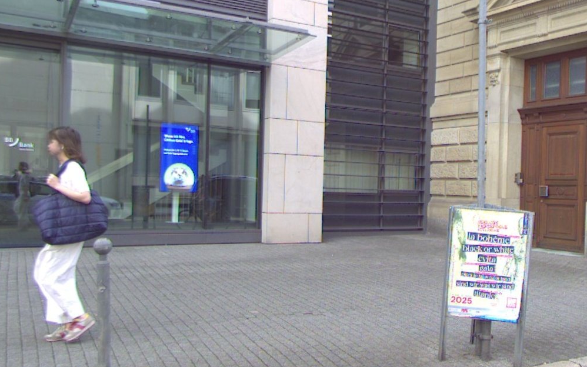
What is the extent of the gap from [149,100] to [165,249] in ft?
72.5

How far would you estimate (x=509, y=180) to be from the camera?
1223 centimetres

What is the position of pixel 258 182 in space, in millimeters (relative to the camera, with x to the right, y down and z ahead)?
(-666, -30, 11529)

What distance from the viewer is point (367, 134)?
13.5m

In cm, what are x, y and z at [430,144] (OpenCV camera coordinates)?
(338, -92, 1397)

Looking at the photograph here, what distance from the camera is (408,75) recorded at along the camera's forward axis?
1390 cm

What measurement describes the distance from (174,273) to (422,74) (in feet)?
28.3

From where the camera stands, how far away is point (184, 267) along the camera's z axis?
8.15 metres

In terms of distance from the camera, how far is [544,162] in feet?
38.6

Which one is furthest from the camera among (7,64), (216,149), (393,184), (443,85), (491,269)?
(216,149)

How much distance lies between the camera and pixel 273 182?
11392mm

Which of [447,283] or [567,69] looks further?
[567,69]

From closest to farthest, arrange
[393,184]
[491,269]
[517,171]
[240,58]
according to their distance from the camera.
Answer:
[491,269], [240,58], [517,171], [393,184]

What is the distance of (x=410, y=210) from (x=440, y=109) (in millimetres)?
2440

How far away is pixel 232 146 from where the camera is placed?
3251 cm

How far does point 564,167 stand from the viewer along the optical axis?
11312 mm

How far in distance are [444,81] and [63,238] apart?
10.9m

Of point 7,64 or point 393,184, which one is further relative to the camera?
point 7,64

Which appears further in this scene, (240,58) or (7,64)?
(7,64)

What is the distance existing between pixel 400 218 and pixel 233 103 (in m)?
20.0

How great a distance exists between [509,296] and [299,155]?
19.1ft

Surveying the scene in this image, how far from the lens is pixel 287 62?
11478 mm

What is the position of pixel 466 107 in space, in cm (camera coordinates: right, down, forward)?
(392, -167, 1288)
